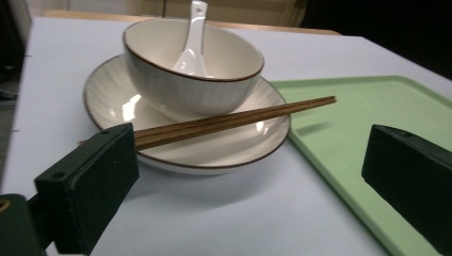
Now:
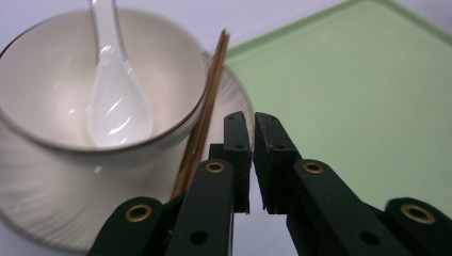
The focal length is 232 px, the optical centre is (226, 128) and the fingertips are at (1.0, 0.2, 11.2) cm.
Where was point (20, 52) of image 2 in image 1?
[141, 28]
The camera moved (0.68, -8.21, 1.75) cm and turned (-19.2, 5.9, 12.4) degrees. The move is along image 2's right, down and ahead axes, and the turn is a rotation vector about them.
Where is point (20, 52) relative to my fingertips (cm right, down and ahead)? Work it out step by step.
Same point in image 1: (141, 28)
Lens distortion: small
With the camera's turn undone = (141, 28) rotated by (19.2, -5.9, -12.4) degrees = (53, -61)
Parallax in y = -61 − 52 = -113 px
Pixels from centre = -61 − 128 = -189 px
Depth = (focal length × move down − pixels from centre × move ahead) / parallax = (232 × (-8.21) − (-189) × 1.75) / (-113) = (-1904.72 − (-330.75)) / (-113) = -1573.97 / (-113) = 13.9 cm
Right of the camera = (x − centre x) × depth / focal length = (20 − 226) × 13.9 / 232 = -12.3 cm
Down from the camera = (y − centre y) × depth / focal length = (52 − 128) × 13.9 / 232 = -4.6 cm
Offset = (right, down, depth) − fingertips = (-12.3, -4.6, 13.9) − (1.0, 0.2, 11.2) = (-13.3, -4.8, 2.7) cm
If I closed now, would that point be between the fingertips? no
